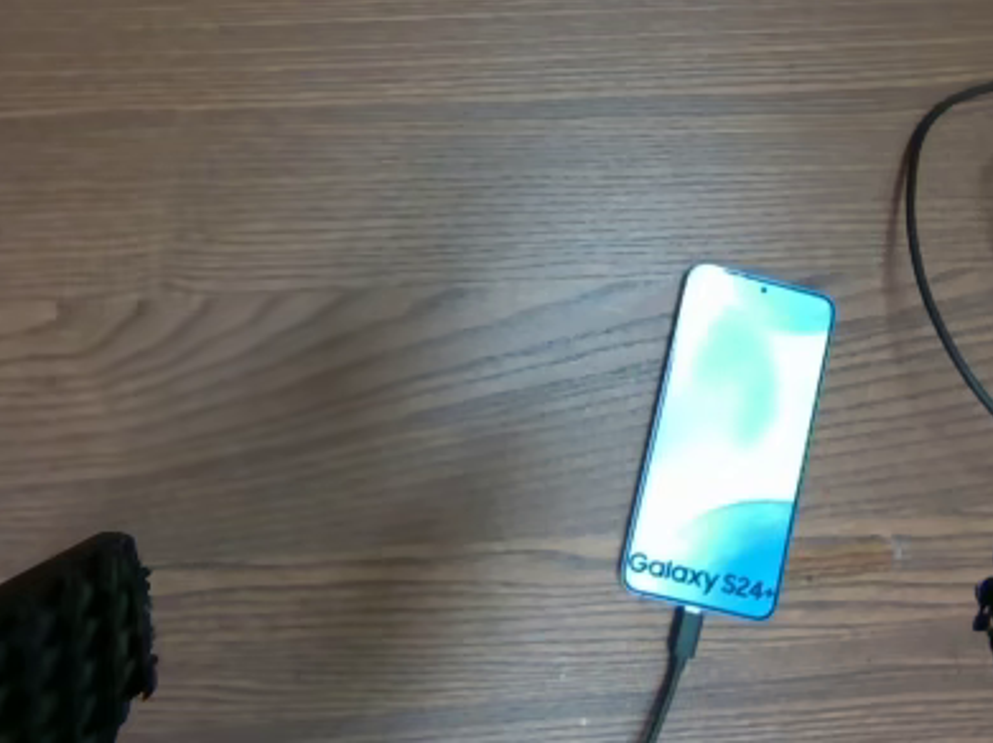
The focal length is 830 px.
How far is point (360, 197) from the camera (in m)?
0.397
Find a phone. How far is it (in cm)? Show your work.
Pixel: (724, 472)
Edges: (693, 608), (763, 279)
Apparent size = sqrt((763 - 693)^2 + (608 - 279)^2) = 336 px
Physical size: about 15.8 cm
Distance from the camera = focal length * physical size / apparent size = 830 * 15.8 / 336 = 39.0 cm
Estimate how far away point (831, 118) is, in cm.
42.4
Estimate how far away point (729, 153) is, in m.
0.417
